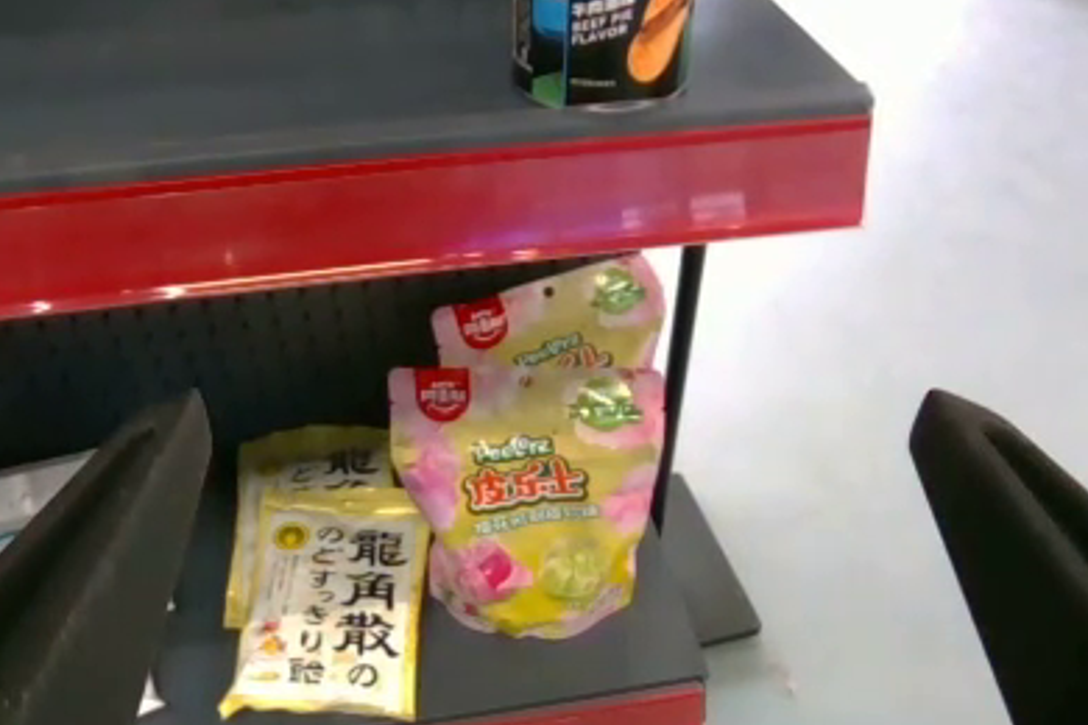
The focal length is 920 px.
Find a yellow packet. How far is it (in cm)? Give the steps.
Position in the image: (330, 637)
Edges: (255, 599), (419, 612)
Span in the image = √((419 - 255)² + (612 - 599)²) = 165 px
True span ≈ 12.0 cm
Depth = focal length × true span / span in the image = 920 × 12.0 / 165 = 66.9 cm
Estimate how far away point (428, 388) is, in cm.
58.6
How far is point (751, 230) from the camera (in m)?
0.348
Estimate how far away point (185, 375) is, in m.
0.752
